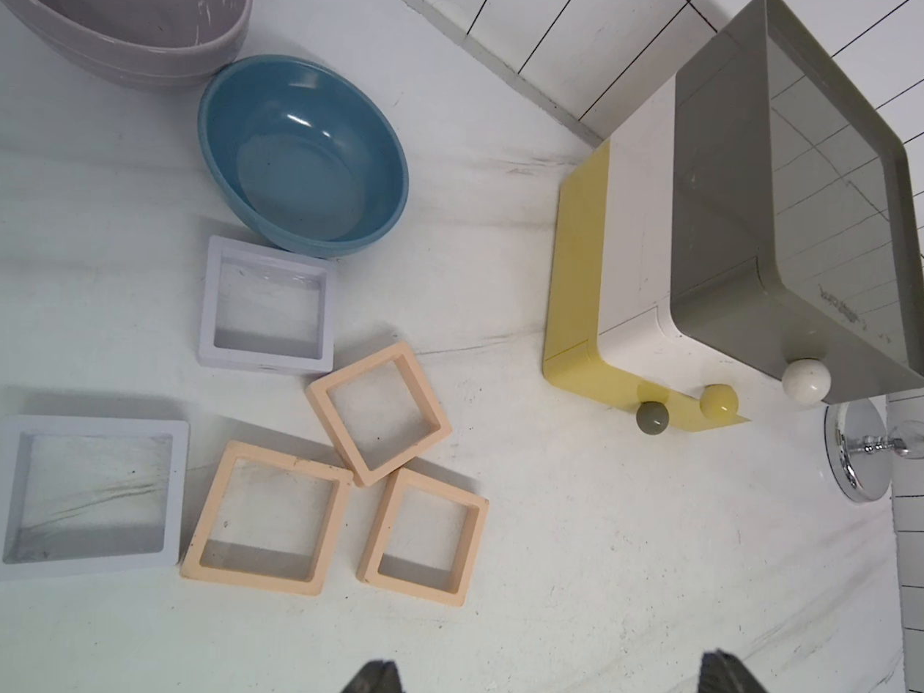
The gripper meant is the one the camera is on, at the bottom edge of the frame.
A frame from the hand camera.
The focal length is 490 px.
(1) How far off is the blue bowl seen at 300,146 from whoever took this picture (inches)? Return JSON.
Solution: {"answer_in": 13.1}
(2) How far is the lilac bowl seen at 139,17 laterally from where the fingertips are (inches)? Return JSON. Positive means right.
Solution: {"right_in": -9.2}
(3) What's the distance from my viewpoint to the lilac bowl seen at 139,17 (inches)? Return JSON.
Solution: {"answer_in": 11.4}
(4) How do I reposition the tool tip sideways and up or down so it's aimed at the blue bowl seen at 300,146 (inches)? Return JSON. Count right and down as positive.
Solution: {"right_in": -6.2, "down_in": -3.1}
